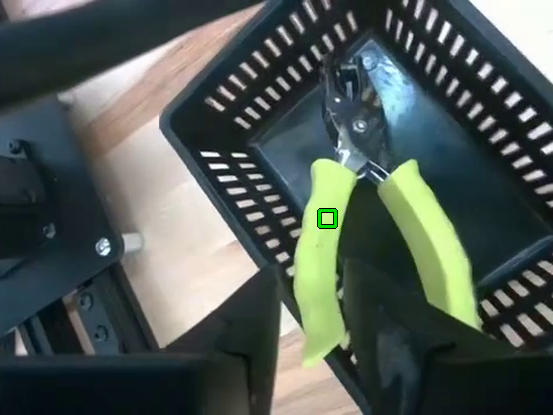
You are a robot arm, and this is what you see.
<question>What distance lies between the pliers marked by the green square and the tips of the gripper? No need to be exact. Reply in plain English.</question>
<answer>The pliers marked by the green square is located 31mm from the end effector's fingertips.</answer>
